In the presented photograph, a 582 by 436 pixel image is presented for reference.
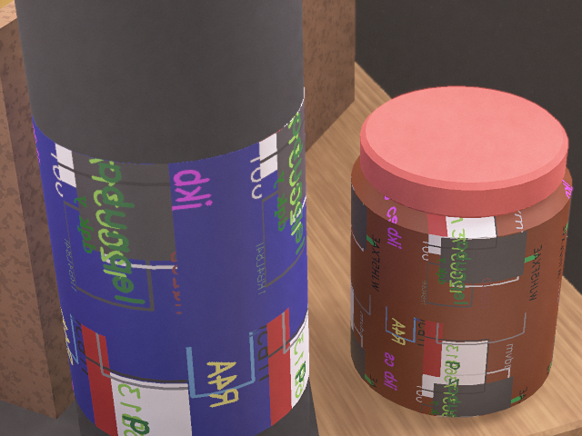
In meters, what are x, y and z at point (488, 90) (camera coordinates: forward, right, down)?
(0.504, 0.079, -0.051)

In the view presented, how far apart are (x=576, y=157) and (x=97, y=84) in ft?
2.276

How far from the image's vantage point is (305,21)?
645 mm

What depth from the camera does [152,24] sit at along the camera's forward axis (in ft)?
1.144

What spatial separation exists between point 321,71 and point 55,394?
0.837 ft

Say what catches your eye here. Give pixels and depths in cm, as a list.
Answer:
- jar [457, 249]: 45.5 cm

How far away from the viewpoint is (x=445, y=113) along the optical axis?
1.603 feet

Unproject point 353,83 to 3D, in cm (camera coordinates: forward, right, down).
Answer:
(72.6, 3.6, -7.8)

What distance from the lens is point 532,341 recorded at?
19.29 inches

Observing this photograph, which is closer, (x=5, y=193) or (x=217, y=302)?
(x=217, y=302)

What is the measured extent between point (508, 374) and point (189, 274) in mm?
157

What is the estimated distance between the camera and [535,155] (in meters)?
0.460

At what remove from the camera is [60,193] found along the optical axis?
0.396 metres

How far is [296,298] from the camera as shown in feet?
1.418

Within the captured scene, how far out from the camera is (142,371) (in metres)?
0.418

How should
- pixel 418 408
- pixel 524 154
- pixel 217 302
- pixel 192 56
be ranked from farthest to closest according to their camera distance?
pixel 418 408 > pixel 524 154 > pixel 217 302 > pixel 192 56

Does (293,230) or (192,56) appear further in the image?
(293,230)

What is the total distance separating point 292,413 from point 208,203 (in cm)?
10.6
